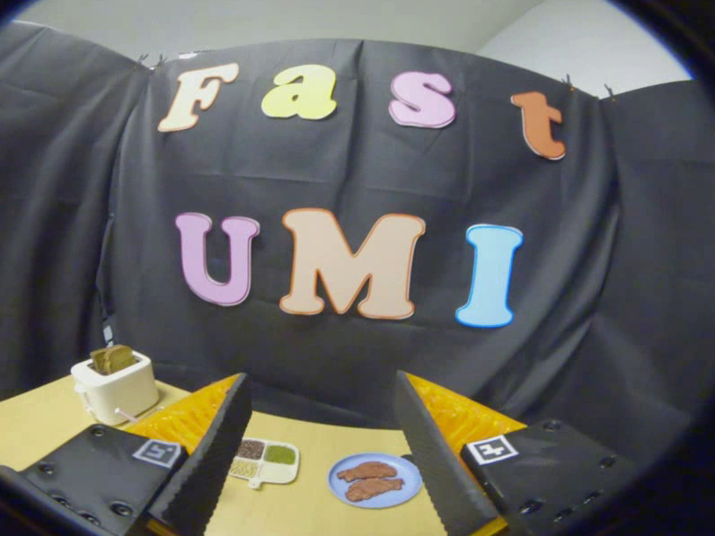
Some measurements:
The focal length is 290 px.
Looking through the camera, the blue plate seen at (375, 479) is about 17.6 in away.
A string stretched from the spot at (482, 371) to the blue plate seen at (375, 479) would measure 17.4 in.
The toaster seen at (114, 387) sits 17.3 in from the camera.
The spot at (389, 74) is at a depth of 26.5 in.
